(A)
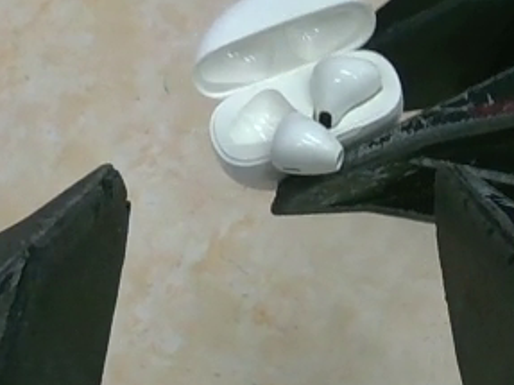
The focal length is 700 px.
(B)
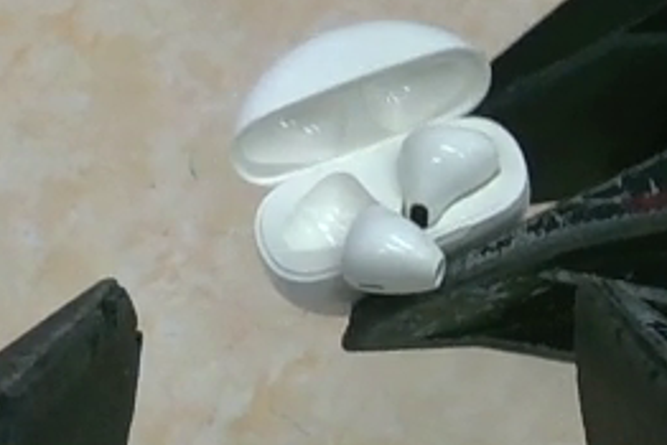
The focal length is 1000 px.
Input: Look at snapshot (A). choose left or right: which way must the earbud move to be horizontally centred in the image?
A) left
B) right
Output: A) left
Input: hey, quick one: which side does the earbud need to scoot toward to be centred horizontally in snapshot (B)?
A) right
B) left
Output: B) left
